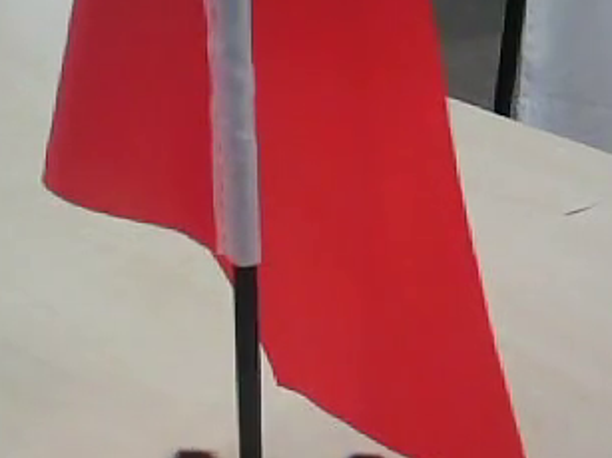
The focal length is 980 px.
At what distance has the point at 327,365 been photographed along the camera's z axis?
0.737 ft

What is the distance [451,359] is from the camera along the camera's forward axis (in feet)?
0.670

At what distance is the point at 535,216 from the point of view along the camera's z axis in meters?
0.513

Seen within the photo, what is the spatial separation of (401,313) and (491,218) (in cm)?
31.3

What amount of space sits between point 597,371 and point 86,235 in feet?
0.807

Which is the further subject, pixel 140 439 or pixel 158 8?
pixel 140 439

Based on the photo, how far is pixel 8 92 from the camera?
2.089 ft

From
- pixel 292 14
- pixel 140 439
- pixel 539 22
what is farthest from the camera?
pixel 539 22

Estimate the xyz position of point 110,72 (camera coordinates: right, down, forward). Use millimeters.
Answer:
(-41, -33, 205)

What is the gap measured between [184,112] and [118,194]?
3.0 centimetres

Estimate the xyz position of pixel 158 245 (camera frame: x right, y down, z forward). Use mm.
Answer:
(-72, 8, 475)

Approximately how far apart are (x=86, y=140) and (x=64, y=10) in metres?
0.599

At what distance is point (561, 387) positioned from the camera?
1.289 ft

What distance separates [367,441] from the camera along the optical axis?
1.180ft

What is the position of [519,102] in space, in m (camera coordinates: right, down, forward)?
(0.269, -0.159, 1.273)

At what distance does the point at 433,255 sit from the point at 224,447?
0.182m

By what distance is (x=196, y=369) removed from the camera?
15.48 inches

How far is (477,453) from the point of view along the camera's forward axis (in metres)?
0.209

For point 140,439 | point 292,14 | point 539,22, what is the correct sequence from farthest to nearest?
point 539,22, point 140,439, point 292,14

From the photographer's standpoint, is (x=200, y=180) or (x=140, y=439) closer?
(x=200, y=180)

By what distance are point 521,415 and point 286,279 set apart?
193 mm

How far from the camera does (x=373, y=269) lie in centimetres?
20.6
